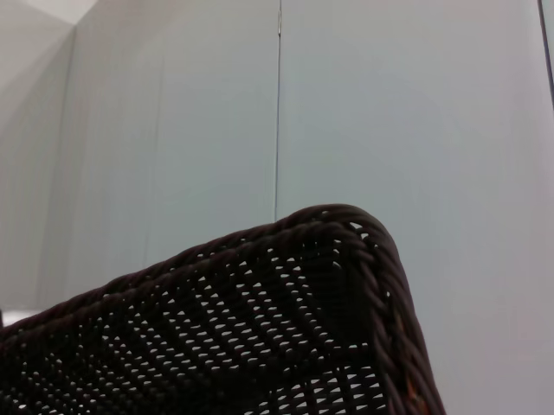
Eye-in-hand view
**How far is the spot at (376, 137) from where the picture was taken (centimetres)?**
70.0

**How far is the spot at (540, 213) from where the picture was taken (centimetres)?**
53.5

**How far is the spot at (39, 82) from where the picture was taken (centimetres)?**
152.4

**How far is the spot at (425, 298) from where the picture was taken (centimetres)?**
59.4

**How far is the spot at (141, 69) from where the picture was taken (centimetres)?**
122.4

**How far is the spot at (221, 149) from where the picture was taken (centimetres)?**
92.8

